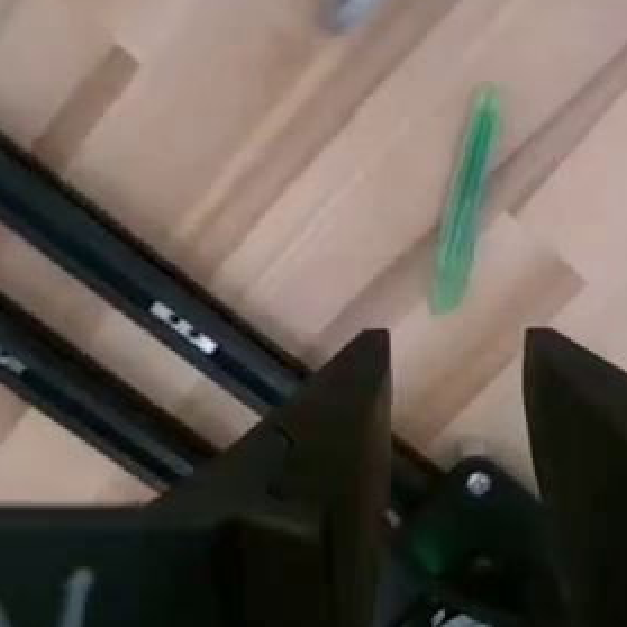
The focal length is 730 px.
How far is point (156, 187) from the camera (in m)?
0.283
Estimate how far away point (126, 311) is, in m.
0.275
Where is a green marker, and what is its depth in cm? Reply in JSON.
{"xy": [461, 203], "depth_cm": 28.0}
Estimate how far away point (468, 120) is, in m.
0.276
